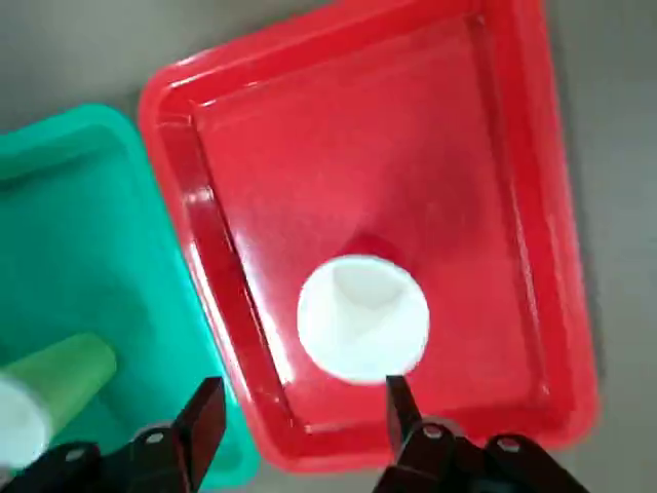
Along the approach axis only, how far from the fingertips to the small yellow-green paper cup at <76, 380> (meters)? 0.155 meters.
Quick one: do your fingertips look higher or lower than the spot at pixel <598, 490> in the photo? Higher.
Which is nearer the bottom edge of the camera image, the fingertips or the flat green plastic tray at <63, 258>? The fingertips.
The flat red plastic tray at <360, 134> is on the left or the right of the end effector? Right.
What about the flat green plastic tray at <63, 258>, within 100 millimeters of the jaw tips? No.
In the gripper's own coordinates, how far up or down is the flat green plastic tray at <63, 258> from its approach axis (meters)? Up: 0.022 meters.
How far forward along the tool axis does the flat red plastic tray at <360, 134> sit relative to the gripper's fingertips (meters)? 0.148 meters.
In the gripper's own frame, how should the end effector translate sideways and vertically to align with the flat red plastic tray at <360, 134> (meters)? Right: 0.030 meters, then up: 0.121 meters.
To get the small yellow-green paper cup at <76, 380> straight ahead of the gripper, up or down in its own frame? Down.
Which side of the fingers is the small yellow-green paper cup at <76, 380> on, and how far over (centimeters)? Left: 19.7 centimeters.
